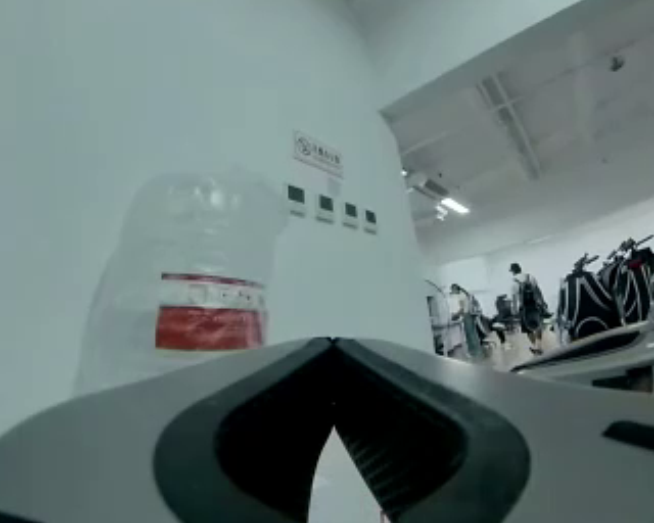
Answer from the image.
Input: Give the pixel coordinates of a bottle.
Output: 195,276
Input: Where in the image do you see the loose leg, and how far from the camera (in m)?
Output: Not in frame
